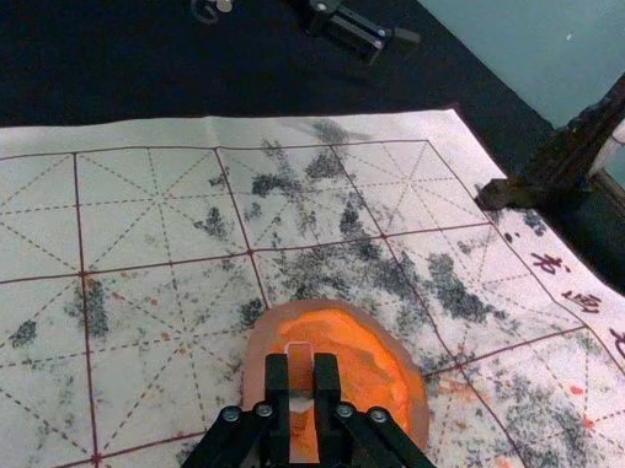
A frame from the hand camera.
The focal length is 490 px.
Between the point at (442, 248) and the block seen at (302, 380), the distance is 22.1 centimeters.
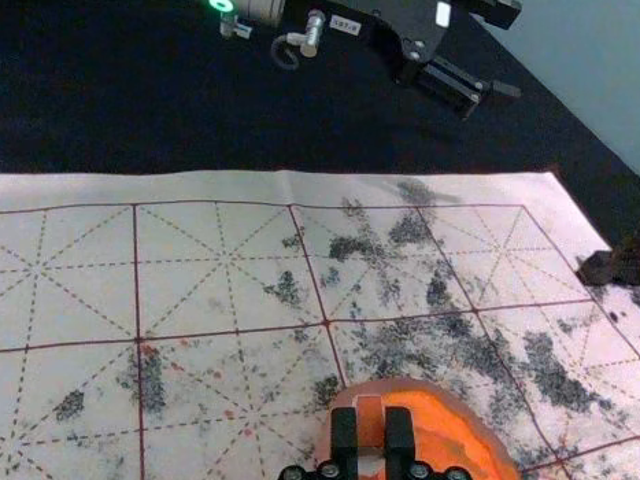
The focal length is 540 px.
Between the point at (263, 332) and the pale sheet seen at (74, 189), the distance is 15.4 centimeters.
